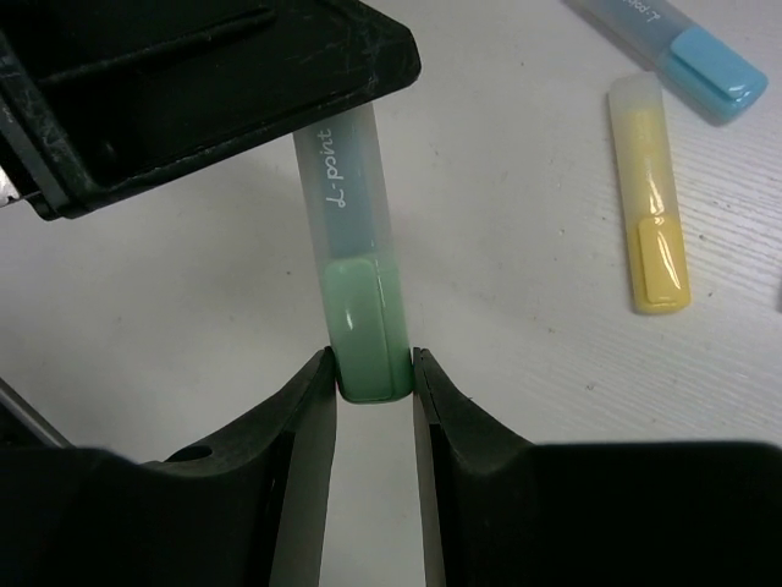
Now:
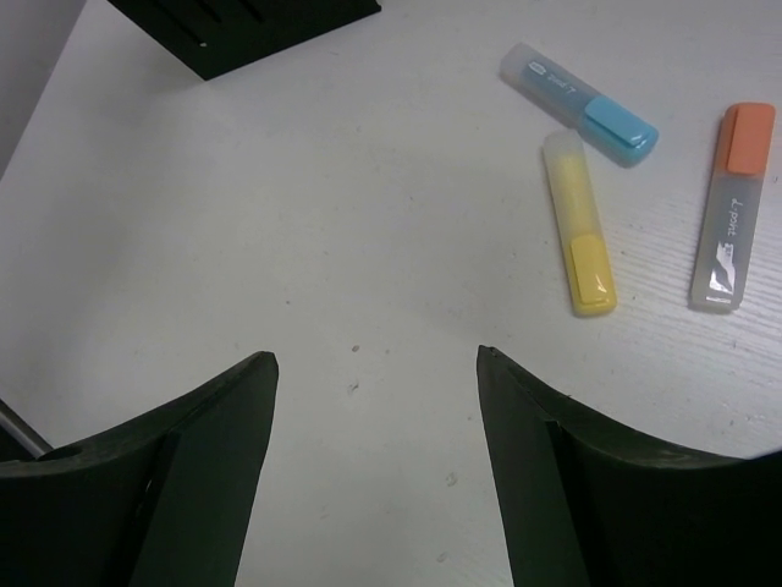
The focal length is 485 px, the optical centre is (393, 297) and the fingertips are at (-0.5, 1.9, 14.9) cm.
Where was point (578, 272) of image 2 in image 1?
[646, 262]
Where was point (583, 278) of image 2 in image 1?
[651, 271]
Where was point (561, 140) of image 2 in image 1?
[634, 86]
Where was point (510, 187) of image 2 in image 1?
[561, 145]
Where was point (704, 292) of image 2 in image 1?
out of view
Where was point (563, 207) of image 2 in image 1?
[631, 177]
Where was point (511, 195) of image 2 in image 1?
[562, 155]
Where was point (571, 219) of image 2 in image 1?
[640, 194]
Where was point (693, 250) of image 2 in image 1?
out of view
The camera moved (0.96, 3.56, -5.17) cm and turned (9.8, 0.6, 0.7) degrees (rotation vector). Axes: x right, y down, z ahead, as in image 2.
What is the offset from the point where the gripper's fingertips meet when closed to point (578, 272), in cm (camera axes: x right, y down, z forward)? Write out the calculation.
Same point in image 1: (646, 262)
Lens distortion: small
Without the rotation = (646, 262) rotated by (-9.8, -0.6, -0.7) degrees = (640, 342)
Disparity in y = 342 − 272 = 70 px
Pixels from centre = 342 − 297 = 45 px
Depth = (focal length × move down − pixels from centre × move ahead) / disparity = (485 × 3.56 − 45 × (-5.17)) / 70 = (1726.6 − (-232.65)) / 70 = 1959.25 / 70 = 28.0 cm
Right of the camera = (x − centre x) × depth / focal length = (578 − 393) × 28.0 / 485 = 10.7 cm
Down from the camera = (y − centre y) × depth / focal length = (272 − 297) × 28.0 / 485 = -1.4 cm
Offset = (right, down, depth) − fingertips = (10.7, -1.4, 28.0) − (-0.5, 1.9, 14.9) = (11.2, -3.3, 13.1) cm
Is that point where the fingertips would close? no
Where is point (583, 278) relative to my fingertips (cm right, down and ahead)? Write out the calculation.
Same point in image 1: (651, 271)
Lens distortion: small
Without the rotation = (651, 271) rotated by (-9.8, -0.6, -0.7) degrees = (646, 351)
Disparity in y = 351 − 278 = 73 px
Pixels from centre = 351 − 297 = 54 px
Depth = (focal length × move down − pixels from centre × move ahead) / disparity = (485 × 3.56 − 54 × (-5.17)) / 73 = (1726.6 − (-279.18)) / 73 = 2005.78 / 73 = 27.5 cm
Right of the camera = (x − centre x) × depth / focal length = (583 − 393) × 27.5 / 485 = 10.8 cm
Down from the camera = (y − centre y) × depth / focal length = (278 − 297) × 27.5 / 485 = -1.1 cm
Offset = (right, down, depth) − fingertips = (10.8, -1.1, 27.5) − (-0.5, 1.9, 14.9) = (11.3, -3.0, 12.6) cm
Is that point where the fingertips would close? no
